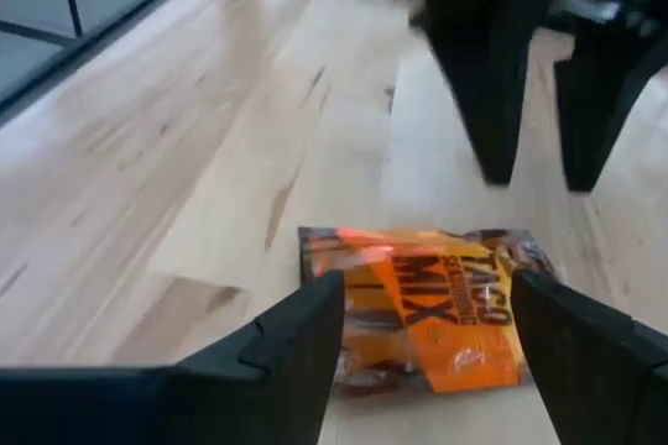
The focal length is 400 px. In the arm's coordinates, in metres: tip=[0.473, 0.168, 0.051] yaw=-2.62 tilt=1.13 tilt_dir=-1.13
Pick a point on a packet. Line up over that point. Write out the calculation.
Packet: at (431, 331)
Spot straight below the gripper: (399, 362)
Error right in the image ~ 0.011 m
Error up in the image ~ 0.011 m
Image right, in the arm's axes = (cos(yaw), sin(yaw)) = (cos(-2.62), sin(-2.62)) = (-0.867, -0.498)
Image up, in the arm's axes = (-sin(yaw), cos(yaw)) = (0.498, -0.867)
Move = error right * image right + error up * image up = 0.011 * (-0.867, -0.498) + 0.011 * (0.498, -0.867) = (-0.004, -0.015) m
Target = tip + move = (0.473, 0.168) + (-0.004, -0.015) = (0.469, 0.153) m
Length of the move = sqrt((-0.004)**2 + (-0.015)**2) = 0.016 m
Already lined up (within 0.02 m)? 0.016 < 0.02, so yes
